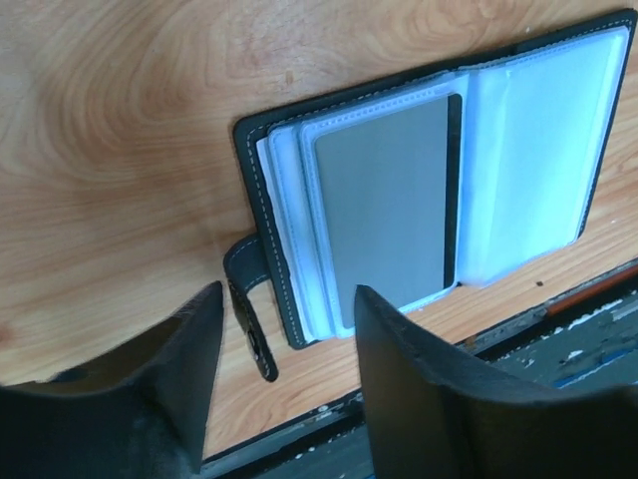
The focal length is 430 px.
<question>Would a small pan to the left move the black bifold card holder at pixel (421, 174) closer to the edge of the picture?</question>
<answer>Yes</answer>
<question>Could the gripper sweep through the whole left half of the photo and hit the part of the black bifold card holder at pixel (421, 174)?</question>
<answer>No</answer>
